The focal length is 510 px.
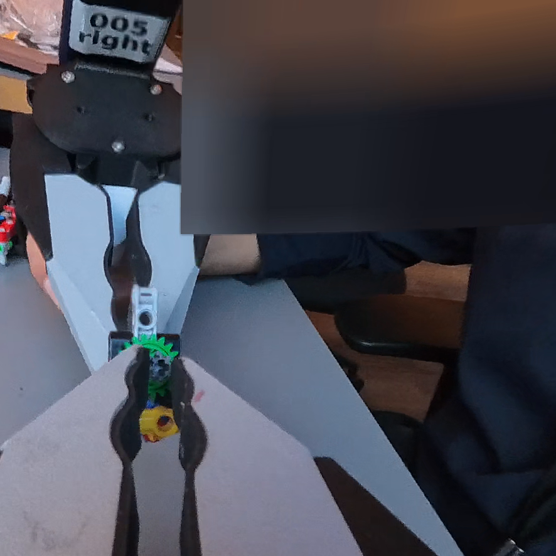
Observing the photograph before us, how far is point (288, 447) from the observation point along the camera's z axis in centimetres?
9.5

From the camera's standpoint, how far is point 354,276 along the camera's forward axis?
2.515 feet

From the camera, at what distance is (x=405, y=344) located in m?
0.479

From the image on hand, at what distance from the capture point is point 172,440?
9.39 inches

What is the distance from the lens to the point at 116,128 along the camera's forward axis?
0.769 ft

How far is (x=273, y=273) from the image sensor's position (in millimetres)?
438

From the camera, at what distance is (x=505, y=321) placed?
12.48 inches
